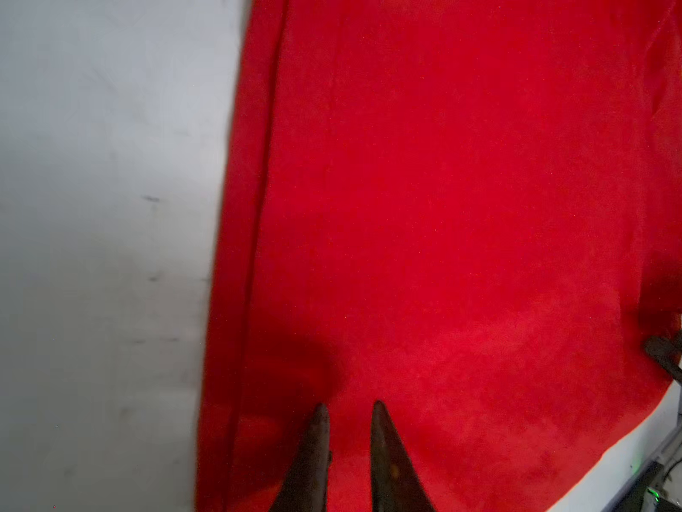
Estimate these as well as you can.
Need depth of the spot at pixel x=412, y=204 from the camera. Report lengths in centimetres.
10.8
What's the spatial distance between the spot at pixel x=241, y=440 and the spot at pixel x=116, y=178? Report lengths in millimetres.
75
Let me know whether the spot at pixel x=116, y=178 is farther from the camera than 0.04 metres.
yes
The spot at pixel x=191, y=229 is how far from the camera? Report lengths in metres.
0.078
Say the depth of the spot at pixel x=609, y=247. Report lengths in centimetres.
20.1
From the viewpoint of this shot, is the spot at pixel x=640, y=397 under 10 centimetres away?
no
